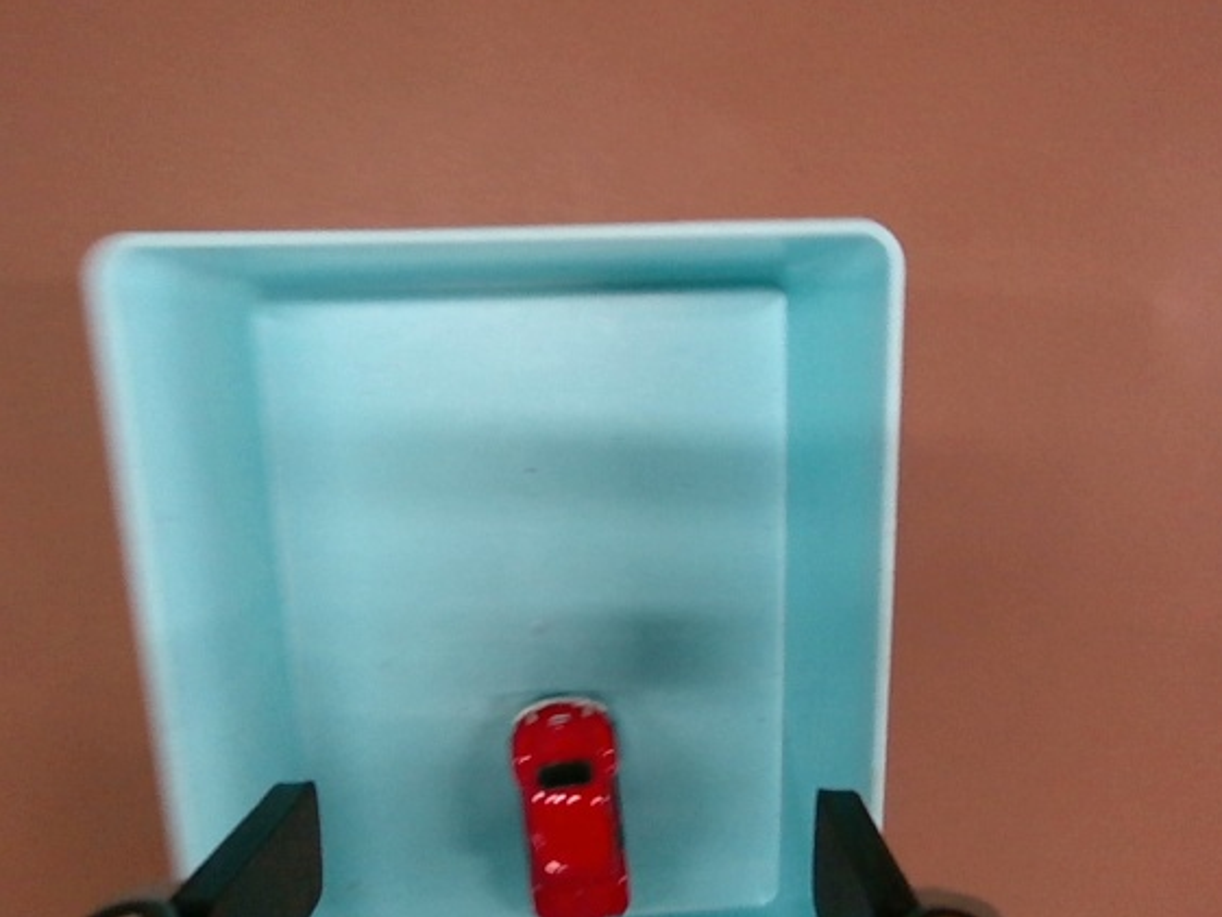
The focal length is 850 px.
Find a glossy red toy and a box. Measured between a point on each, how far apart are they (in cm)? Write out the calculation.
Glossy red toy: pixel (565, 735), depth ≈ 35.7 cm
Box: pixel (458, 478), depth ≈ 35.9 cm
Offset across the image ≈ 11.8 cm
Depth offset = 35.9 − 35.7 = 0.2 cm
Distance = √(offset across the image² + depth offset²) = √(11.8² + 0.2²) = 11.8 cm
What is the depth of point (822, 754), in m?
0.349
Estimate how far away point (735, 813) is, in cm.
39.8
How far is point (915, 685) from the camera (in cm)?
39.5
